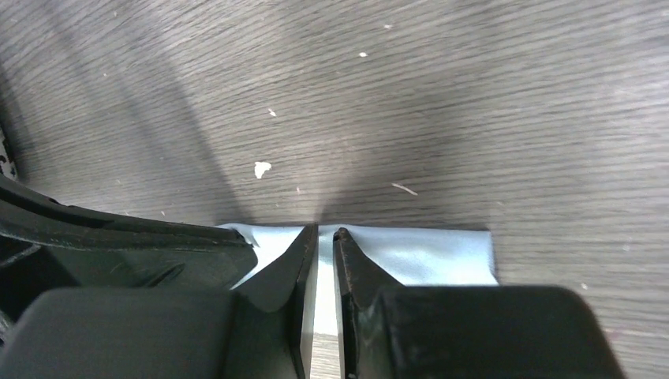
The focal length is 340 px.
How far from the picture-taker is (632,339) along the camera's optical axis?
0.118m

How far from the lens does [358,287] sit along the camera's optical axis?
8.2cm

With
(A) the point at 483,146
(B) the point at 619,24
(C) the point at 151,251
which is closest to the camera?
(B) the point at 619,24

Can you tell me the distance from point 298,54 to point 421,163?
60mm

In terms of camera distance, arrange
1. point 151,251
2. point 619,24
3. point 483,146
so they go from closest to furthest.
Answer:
point 619,24, point 483,146, point 151,251

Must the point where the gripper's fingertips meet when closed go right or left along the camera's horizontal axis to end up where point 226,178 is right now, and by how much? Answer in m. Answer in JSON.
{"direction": "left", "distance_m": 0.047}

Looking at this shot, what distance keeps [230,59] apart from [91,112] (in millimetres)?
105

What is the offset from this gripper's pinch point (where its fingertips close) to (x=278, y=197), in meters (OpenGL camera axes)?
(-0.021, 0.016, -0.008)

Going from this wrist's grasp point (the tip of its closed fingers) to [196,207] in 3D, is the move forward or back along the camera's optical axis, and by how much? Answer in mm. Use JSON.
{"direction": "forward", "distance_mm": 35}

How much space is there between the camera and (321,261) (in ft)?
0.529

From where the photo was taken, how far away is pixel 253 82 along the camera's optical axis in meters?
0.138

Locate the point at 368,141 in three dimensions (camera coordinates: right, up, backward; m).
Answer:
(0.014, 0.020, -0.128)

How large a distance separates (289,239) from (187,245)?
0.045 meters

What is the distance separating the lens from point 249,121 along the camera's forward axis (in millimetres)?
147

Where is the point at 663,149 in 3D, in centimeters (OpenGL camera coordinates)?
(9.2, 1.2, -9.3)

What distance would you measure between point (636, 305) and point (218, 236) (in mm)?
163

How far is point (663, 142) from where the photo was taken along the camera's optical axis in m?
0.093

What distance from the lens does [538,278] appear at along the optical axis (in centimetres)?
12.3

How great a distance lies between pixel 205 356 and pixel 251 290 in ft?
0.157

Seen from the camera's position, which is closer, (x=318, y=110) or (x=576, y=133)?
(x=576, y=133)

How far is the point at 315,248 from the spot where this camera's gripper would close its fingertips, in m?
0.007

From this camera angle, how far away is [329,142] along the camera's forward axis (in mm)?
135

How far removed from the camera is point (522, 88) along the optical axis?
10.1 cm

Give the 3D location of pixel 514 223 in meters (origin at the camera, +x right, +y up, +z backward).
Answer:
(0.064, -0.010, -0.118)

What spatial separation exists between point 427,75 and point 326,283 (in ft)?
0.344

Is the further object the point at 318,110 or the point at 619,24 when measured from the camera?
the point at 318,110

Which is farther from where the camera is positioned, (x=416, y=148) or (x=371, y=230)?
(x=371, y=230)
